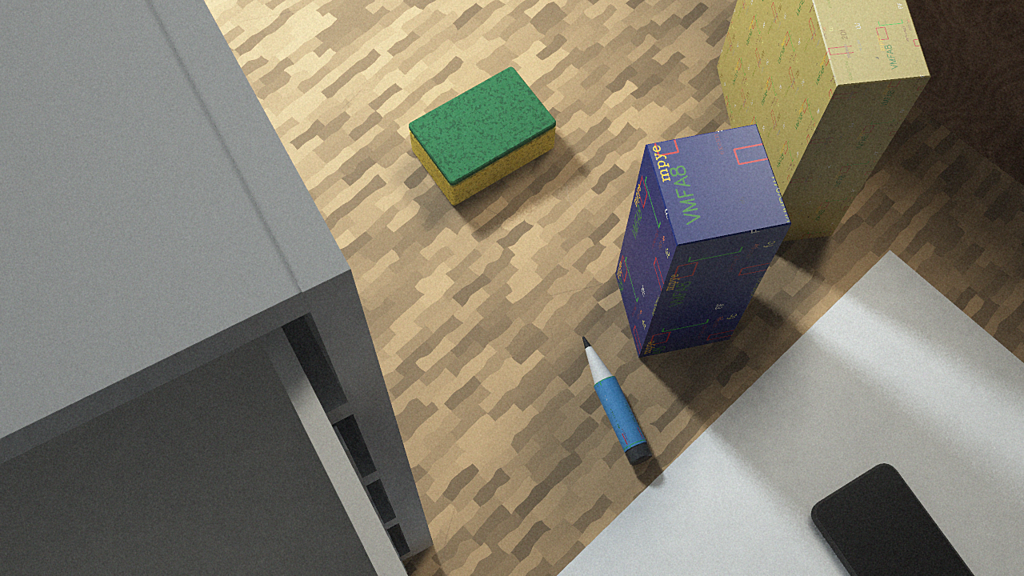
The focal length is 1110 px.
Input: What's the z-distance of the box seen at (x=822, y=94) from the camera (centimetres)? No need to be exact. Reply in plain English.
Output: From where the picture was taken, the box seen at (x=822, y=94) is about 69 cm away.
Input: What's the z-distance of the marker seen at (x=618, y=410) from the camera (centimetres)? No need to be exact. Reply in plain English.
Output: From where the picture was taken, the marker seen at (x=618, y=410) is about 79 cm away.
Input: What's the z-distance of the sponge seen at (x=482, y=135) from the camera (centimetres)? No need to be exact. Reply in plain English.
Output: From where the picture was taken, the sponge seen at (x=482, y=135) is about 86 cm away.
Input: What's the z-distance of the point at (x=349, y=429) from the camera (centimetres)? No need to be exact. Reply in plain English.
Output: From where the picture was taken, the point at (x=349, y=429) is about 55 cm away.
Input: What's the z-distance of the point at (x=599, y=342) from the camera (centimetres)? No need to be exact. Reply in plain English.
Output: From where the picture was taken, the point at (x=599, y=342) is about 83 cm away.
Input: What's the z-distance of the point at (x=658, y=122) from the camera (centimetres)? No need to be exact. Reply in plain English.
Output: From where the picture was taken, the point at (x=658, y=122) is about 91 cm away.
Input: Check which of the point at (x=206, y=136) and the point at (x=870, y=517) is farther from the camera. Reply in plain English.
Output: Of the point at (x=206, y=136) and the point at (x=870, y=517), the more distant from the viewpoint is the point at (x=870, y=517).
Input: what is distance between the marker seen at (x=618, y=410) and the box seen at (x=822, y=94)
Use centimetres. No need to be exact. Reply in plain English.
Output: Taking depth into account, the marker seen at (x=618, y=410) and the box seen at (x=822, y=94) are 26 cm apart.
